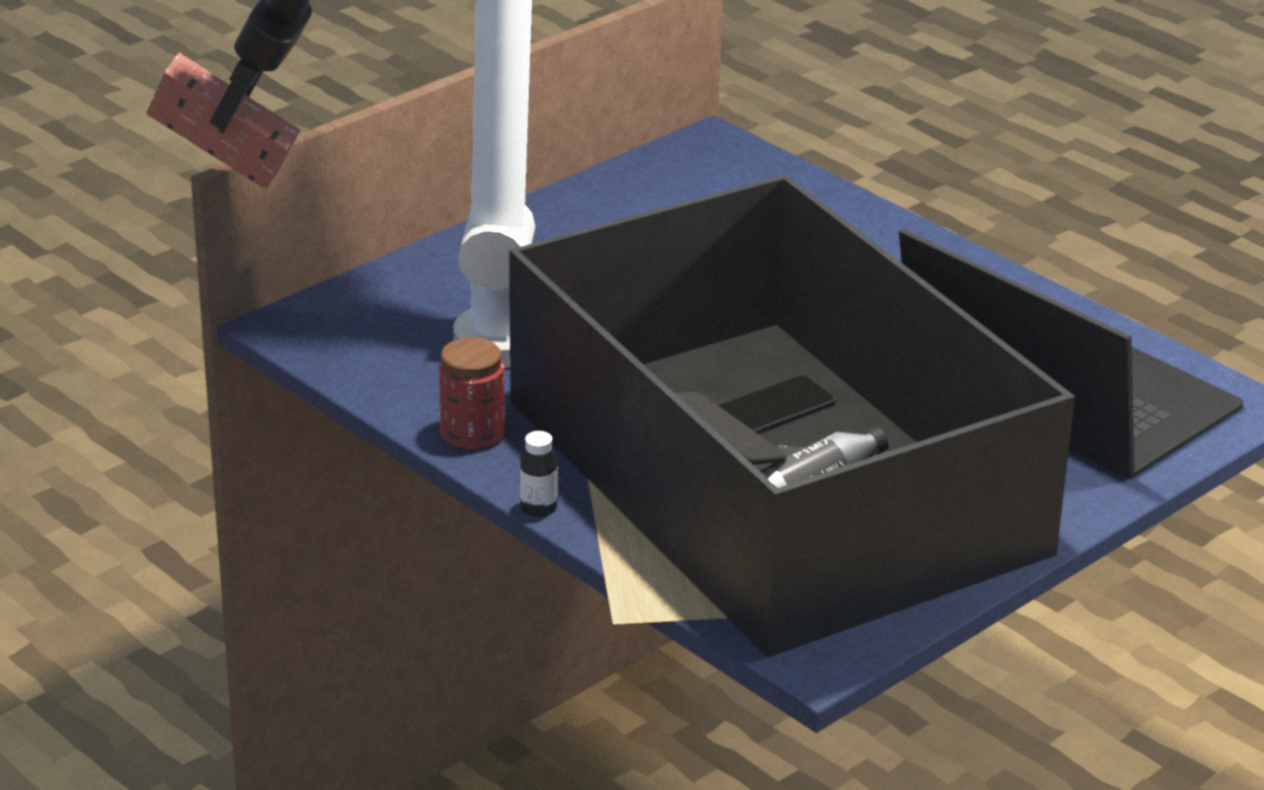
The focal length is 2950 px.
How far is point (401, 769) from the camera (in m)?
4.497
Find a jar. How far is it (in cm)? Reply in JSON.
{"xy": [471, 393], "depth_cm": 356.1}
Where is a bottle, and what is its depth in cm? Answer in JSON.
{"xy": [538, 476], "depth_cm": 346.3}
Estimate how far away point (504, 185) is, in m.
3.651
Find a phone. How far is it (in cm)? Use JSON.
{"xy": [734, 431], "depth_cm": 344.7}
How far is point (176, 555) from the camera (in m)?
5.038
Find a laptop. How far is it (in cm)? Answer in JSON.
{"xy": [1081, 363], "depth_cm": 352.0}
